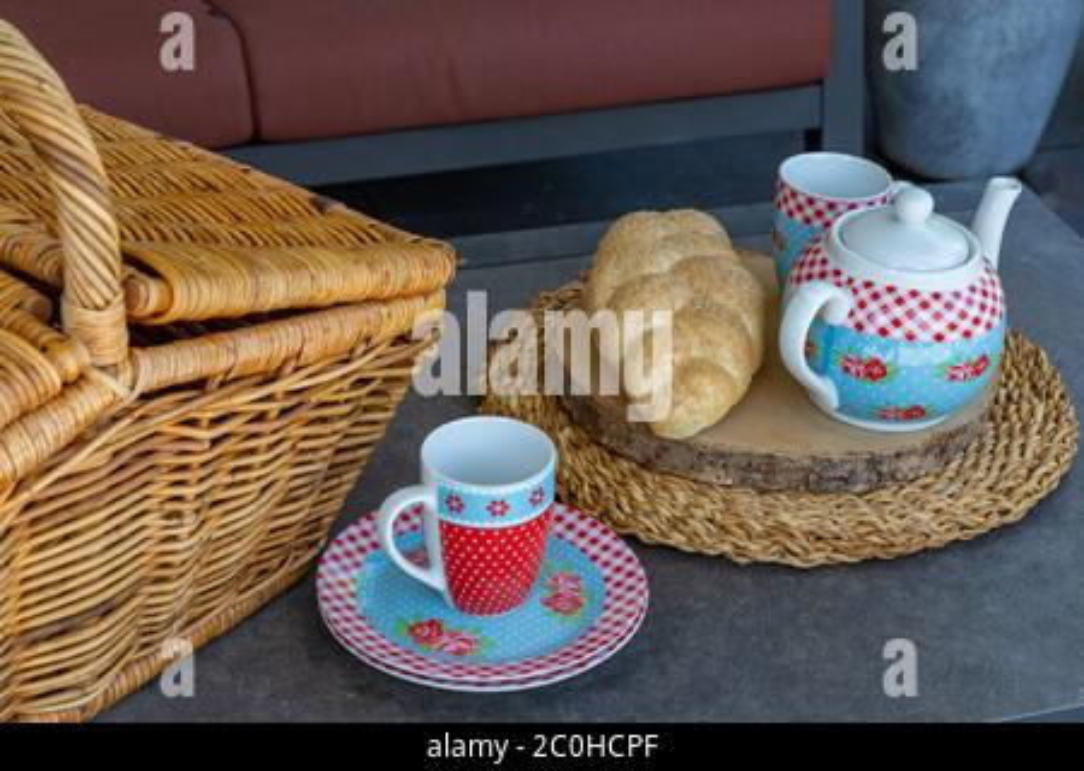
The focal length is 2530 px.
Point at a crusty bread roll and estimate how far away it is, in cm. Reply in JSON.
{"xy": [694, 304], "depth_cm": 161.5}
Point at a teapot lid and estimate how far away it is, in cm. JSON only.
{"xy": [906, 234], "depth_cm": 156.5}
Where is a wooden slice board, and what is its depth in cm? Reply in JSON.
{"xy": [779, 434], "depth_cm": 158.5}
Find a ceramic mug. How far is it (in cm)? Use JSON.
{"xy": [478, 511], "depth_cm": 143.4}
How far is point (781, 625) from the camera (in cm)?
148.5
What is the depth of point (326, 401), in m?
1.44
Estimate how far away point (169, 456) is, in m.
1.35
